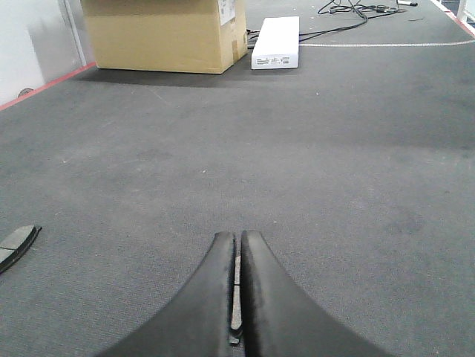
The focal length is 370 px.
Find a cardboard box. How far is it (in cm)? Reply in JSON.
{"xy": [197, 36], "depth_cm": 107.2}
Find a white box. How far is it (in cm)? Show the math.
Location: (276, 48)
Edge pixels: (256, 42), (298, 42)
Apparent size = 298 − 256 = 42 px
Real size ≈ 13.8 cm
Distance from the camera = focal length × real size ÷ apparent size = 370 × 13.8 ÷ 42 = 121.6 cm
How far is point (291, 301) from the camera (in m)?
0.077
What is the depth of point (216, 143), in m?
0.724
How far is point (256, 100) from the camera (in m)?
0.903
